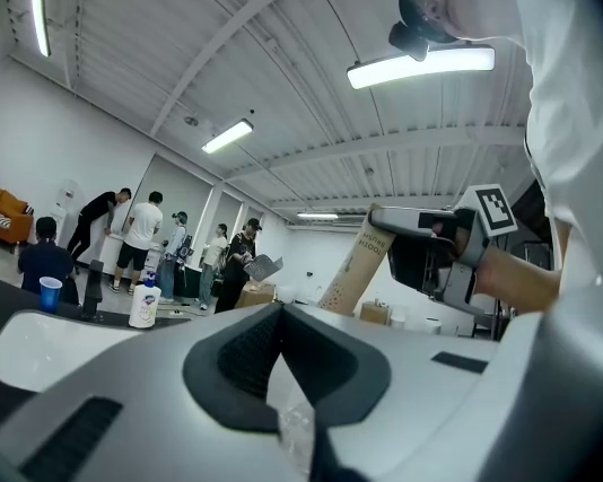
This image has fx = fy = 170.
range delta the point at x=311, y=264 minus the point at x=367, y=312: 1.50 m
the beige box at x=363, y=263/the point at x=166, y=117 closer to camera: the beige box at x=363, y=263
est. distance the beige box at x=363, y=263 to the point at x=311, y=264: 5.12 m
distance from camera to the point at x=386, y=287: 4.15 m
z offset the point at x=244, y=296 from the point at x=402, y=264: 2.80 m
